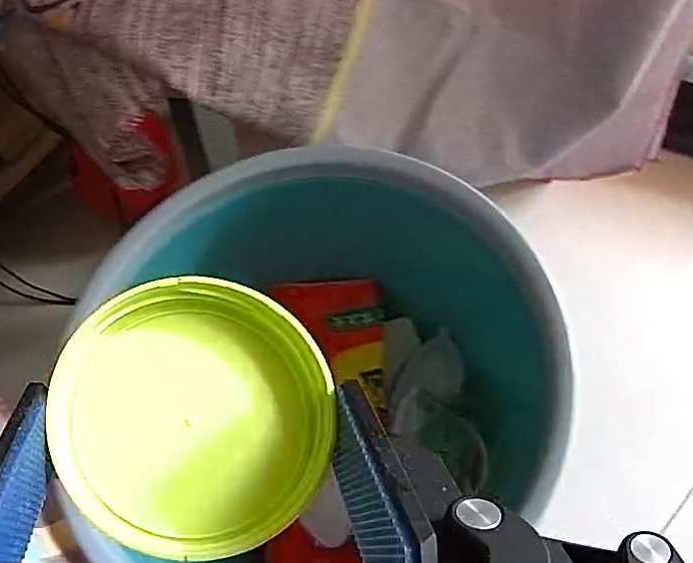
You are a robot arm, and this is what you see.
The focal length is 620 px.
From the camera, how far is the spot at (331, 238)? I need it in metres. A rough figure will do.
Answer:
0.35 metres from the camera.
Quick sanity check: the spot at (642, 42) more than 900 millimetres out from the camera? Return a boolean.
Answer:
False
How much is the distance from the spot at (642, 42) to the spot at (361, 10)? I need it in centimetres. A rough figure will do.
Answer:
20 centimetres or so.
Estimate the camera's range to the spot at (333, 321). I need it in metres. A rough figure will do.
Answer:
Its depth is about 0.38 metres.
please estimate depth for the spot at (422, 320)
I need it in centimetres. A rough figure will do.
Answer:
Its depth is about 38 centimetres.
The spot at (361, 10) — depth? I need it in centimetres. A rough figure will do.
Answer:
The camera is 34 centimetres from the spot at (361, 10).
